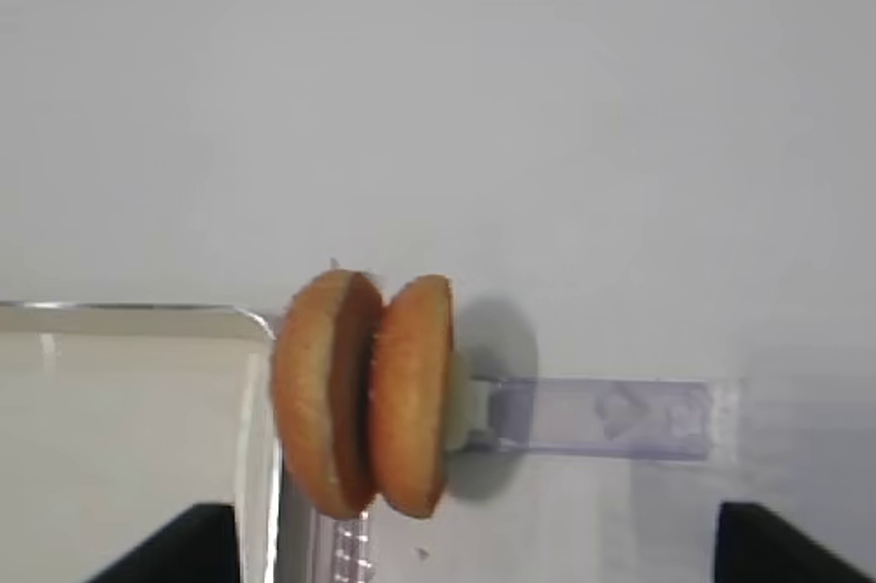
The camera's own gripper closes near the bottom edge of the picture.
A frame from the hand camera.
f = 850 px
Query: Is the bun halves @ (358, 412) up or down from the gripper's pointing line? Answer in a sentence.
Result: For pointing at the bun halves @ (358, 412), the required vertical shift in the tool frame is down.
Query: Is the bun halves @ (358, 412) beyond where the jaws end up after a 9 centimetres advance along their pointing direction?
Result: yep
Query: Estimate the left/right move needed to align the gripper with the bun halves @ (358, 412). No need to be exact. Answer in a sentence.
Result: For the fingers to line up with the bun halves @ (358, 412), the hand should shift 4 centimetres left.
